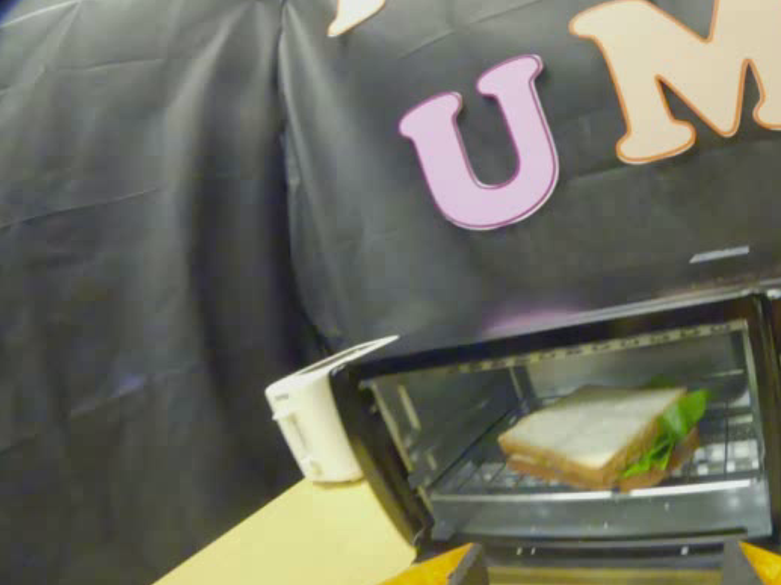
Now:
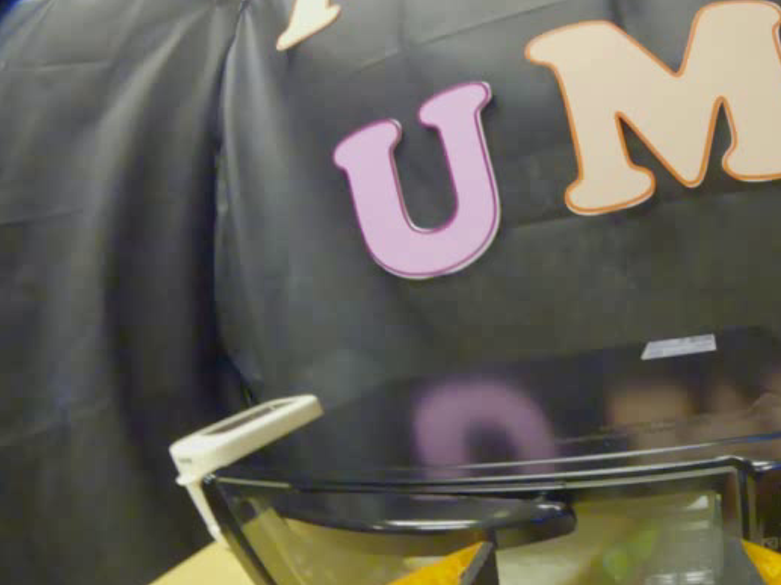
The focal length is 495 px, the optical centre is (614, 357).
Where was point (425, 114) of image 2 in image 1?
[482, 85]
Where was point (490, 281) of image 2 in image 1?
[552, 228]
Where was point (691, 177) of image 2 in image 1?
[726, 128]
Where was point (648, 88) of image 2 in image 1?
[682, 53]
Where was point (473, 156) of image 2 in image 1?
[530, 119]
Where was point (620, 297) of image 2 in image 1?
[671, 235]
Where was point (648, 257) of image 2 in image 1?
[694, 199]
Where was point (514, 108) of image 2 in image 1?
[563, 76]
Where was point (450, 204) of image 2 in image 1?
[513, 162]
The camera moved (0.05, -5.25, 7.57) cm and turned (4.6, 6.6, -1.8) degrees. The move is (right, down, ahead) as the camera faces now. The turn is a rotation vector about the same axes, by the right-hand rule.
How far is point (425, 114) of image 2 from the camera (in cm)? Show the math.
In image 1: (482, 85)
Lens distortion: too large to triangulate
Estimated depth ~ 61.2 cm
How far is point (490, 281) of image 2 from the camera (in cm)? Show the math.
In image 1: (552, 228)
Lens distortion: too large to triangulate
Estimated depth ~ 66.5 cm
